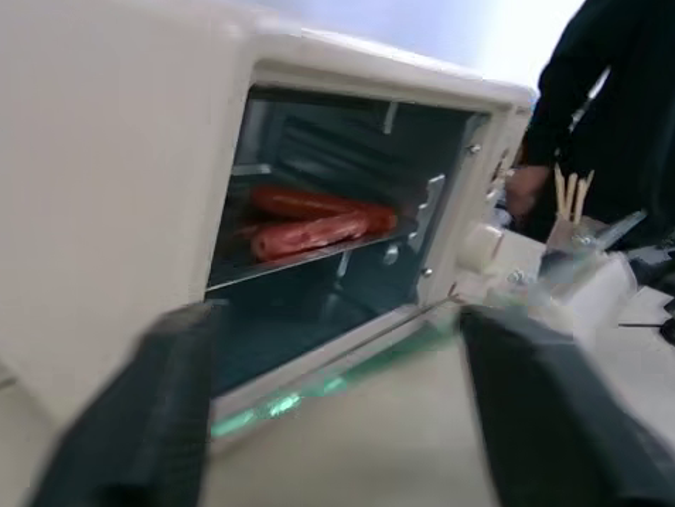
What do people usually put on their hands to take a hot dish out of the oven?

Oven mitts

Is the spot at <177, 201> less than 9 inches out from the lens? Return a boolean.

true

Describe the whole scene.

A small white oven stands with its glass door open, and reddish sausages lie on the rack inside. Two dark gripper fingers reach in from the bottom of the view. At the right, there are some pale wooden sticks in a holder, and a person in dark clothing is partly visible behind them.

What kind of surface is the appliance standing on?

It stands on a plain, light-coloured surface.

depth from camera for the spot at <573, 384>
Round it. Say it as you would aloud.

three inches

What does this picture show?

It shows a gripper in front of an open white toaster oven with reddish sausages on its rack.

